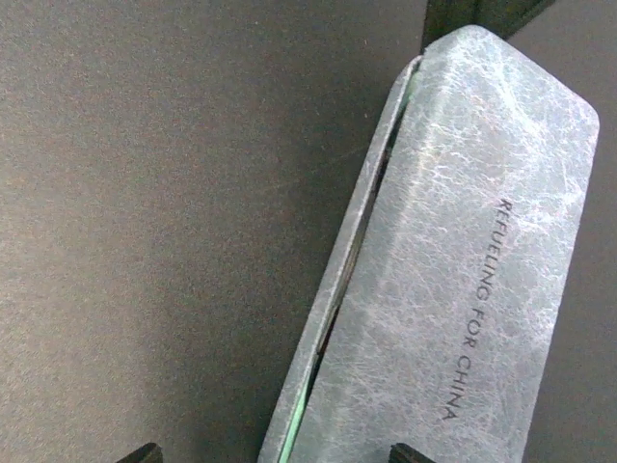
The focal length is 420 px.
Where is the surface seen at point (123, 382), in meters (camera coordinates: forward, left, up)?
(0.122, 0.056, -0.046)

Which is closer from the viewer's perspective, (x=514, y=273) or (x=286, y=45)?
(x=514, y=273)

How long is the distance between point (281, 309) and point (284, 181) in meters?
0.044

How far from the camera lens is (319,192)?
0.152m

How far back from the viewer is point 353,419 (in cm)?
10.6

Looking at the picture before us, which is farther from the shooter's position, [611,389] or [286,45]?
[611,389]

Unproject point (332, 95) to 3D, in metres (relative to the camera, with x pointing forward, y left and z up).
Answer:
(0.157, -0.008, 0.051)

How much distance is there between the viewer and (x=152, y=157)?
13.2cm

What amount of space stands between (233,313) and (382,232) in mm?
57

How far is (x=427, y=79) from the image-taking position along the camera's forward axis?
0.398 ft

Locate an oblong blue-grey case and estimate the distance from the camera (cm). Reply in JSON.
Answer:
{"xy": [463, 251], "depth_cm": 11.8}

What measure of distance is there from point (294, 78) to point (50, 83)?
0.267ft

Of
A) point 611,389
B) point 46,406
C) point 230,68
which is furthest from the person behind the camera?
point 611,389

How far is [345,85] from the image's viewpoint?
0.160 meters

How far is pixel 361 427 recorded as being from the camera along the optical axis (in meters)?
0.107

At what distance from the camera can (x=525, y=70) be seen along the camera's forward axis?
12.9 centimetres

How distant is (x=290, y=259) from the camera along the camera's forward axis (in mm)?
145
